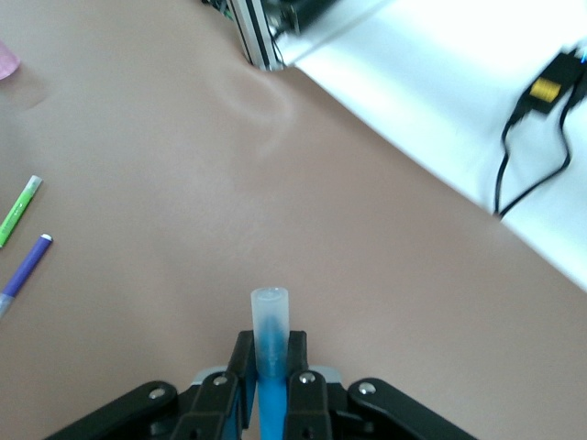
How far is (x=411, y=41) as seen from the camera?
0.62 m

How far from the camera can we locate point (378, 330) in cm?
39.8

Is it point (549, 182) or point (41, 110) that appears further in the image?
point (41, 110)

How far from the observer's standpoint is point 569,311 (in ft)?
1.22

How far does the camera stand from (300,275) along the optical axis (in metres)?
0.45

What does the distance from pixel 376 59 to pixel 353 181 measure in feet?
0.86

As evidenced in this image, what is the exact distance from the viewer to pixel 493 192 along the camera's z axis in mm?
457

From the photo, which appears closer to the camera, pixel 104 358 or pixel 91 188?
pixel 104 358

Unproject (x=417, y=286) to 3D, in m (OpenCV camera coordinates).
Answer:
(0.142, 0.076, 0.412)

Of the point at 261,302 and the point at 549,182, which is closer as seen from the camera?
the point at 261,302

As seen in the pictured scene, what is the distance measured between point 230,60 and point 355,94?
0.839ft

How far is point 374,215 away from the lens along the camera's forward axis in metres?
0.46

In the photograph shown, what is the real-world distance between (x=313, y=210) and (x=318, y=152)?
0.10 m

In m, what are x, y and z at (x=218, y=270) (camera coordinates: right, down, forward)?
(-0.101, 0.065, 0.468)

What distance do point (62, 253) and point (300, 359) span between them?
0.53 m

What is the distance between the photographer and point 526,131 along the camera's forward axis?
1.595 ft

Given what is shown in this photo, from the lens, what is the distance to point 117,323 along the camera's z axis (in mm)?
459

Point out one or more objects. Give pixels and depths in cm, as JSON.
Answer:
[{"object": "blue marker", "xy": [271, 344], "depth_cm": 14.2}]
